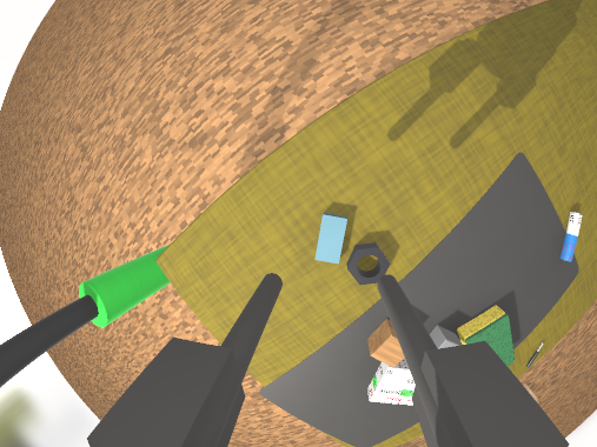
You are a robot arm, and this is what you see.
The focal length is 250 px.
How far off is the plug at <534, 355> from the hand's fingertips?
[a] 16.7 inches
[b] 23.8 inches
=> [a] 16.7 inches
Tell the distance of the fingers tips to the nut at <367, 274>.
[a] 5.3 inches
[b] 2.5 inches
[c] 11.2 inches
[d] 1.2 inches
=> [a] 5.3 inches
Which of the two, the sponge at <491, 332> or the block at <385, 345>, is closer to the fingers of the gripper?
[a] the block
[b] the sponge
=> [a] the block
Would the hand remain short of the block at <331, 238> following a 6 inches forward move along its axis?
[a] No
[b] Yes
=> [a] No
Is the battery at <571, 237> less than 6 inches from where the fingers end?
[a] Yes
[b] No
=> [b] No
